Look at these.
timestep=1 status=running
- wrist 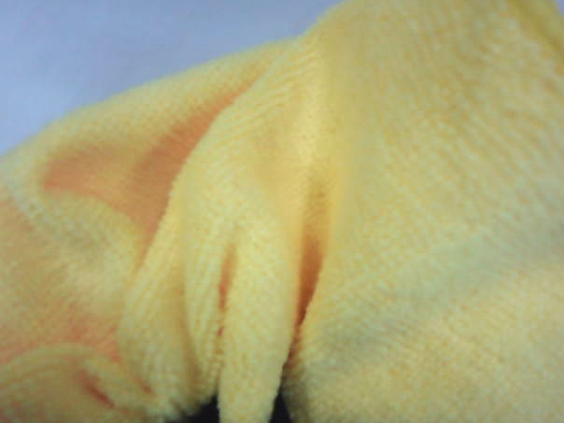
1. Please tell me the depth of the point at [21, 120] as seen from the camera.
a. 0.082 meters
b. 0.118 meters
b.
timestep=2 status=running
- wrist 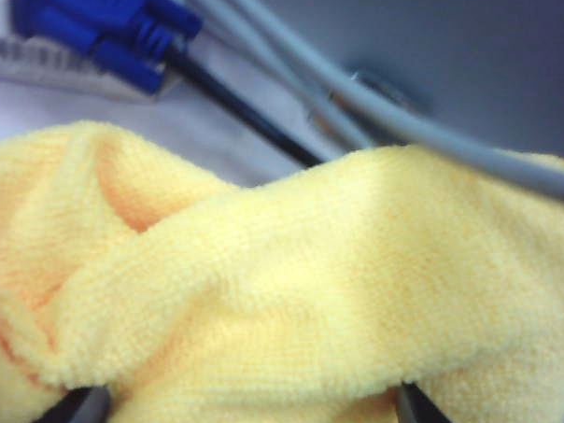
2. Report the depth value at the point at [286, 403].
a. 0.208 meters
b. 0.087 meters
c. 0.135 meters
b.
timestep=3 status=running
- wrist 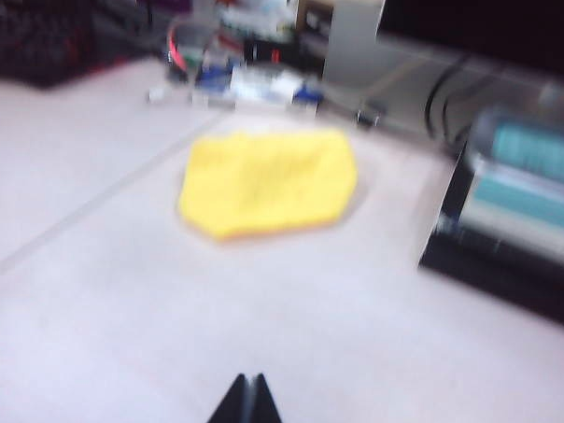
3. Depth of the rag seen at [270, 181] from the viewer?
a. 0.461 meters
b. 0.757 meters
a.
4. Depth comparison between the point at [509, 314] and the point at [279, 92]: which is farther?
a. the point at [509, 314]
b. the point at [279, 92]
b.
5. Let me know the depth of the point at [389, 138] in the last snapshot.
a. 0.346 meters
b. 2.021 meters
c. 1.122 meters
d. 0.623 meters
d.
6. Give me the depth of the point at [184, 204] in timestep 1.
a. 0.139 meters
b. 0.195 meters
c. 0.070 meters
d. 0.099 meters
d.
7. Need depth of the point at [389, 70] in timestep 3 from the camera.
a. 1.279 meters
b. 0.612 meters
b.
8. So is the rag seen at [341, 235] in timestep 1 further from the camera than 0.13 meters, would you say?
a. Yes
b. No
b.
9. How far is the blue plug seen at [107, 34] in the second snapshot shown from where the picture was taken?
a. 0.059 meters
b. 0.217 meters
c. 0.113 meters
c.
